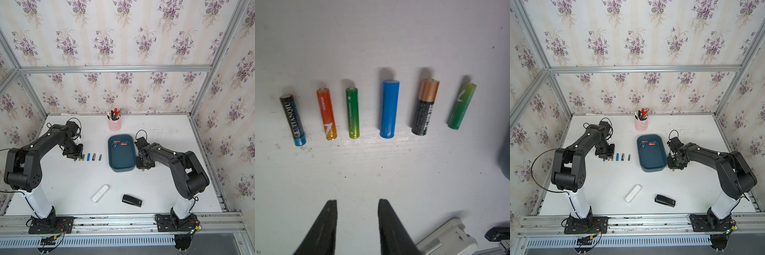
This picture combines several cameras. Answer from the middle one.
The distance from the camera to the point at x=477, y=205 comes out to 26 cm.
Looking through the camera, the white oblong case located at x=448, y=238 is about 25 cm away.
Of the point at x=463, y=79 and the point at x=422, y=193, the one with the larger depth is the point at x=422, y=193.
